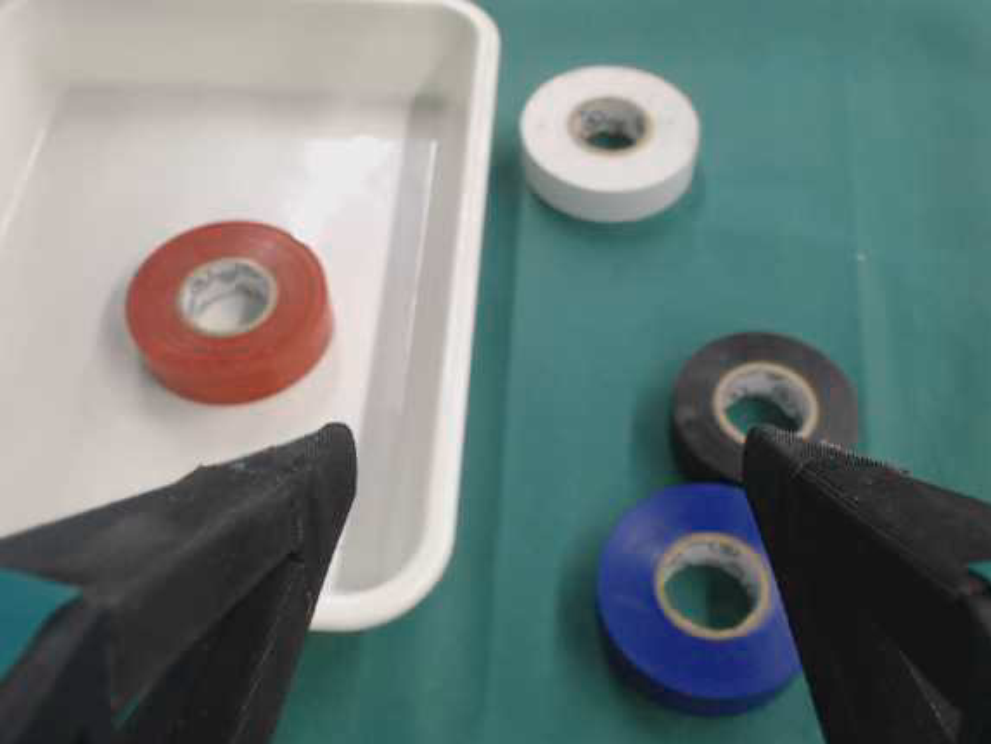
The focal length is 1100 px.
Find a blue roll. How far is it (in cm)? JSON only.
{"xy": [701, 670], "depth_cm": 33.9}
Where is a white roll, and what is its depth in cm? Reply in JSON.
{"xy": [609, 130], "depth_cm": 49.2}
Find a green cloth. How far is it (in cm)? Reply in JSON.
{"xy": [896, 198], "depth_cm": 47.6}
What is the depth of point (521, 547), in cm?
38.4
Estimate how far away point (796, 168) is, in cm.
48.5
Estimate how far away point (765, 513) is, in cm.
15.5
